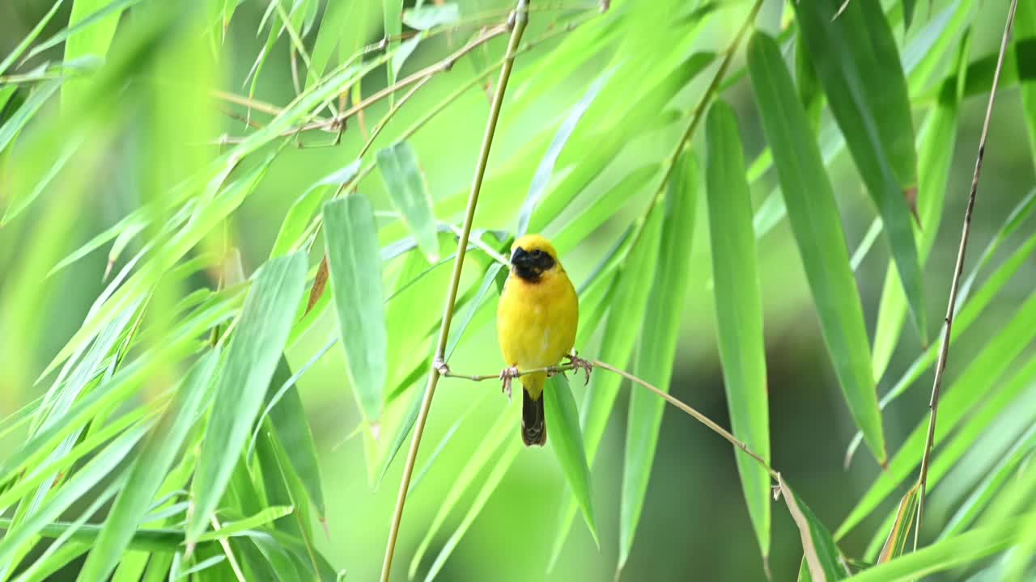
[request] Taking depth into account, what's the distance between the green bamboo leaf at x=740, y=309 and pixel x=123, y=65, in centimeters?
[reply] 48.1 cm
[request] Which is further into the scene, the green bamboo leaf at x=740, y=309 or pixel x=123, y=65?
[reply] the green bamboo leaf at x=740, y=309
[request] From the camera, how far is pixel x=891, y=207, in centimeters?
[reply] 97.0 cm
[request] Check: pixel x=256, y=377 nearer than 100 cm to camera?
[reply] yes
